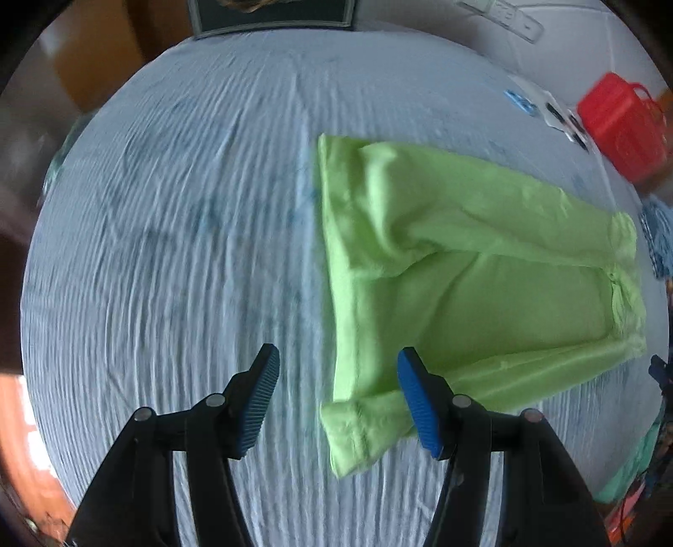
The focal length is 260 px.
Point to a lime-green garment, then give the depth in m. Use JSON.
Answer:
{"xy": [484, 269], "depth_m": 0.178}

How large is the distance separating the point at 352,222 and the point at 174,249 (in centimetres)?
12.8

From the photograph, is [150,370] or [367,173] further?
[367,173]

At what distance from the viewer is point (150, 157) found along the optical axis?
0.176 metres

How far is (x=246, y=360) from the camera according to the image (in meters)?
0.148

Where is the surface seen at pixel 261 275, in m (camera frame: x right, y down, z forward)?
(-0.048, -0.006, 0.162)

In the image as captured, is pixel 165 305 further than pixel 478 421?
Yes

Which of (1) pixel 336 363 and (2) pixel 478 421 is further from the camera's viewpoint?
(1) pixel 336 363

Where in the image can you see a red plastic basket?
(618, 126)

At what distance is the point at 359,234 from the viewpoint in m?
0.163

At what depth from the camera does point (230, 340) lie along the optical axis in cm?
15.0

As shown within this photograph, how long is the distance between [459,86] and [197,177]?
35.1cm

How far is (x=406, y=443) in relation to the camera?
144 mm

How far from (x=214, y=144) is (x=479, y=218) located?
23.6 centimetres

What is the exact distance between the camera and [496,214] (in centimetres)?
19.0

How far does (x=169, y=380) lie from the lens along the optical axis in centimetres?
13.8

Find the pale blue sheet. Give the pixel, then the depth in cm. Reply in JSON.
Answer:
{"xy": [168, 252], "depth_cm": 15.8}

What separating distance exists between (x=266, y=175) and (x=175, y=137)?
0.387 ft

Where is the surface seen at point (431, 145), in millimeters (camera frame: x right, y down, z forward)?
(89, -131, 206)

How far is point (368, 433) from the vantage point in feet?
0.369
